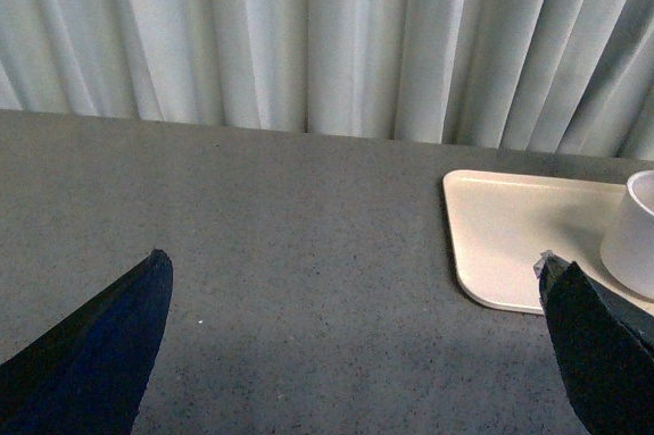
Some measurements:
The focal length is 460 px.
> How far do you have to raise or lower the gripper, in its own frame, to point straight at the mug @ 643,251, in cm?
17.8 cm down
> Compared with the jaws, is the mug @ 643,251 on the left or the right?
right
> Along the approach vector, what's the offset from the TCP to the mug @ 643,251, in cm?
21.7 cm
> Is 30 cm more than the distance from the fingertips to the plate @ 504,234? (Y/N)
N
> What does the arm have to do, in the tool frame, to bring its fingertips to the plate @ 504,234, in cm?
20.2 cm to the right; 23.6 cm down; 31.5 cm forward
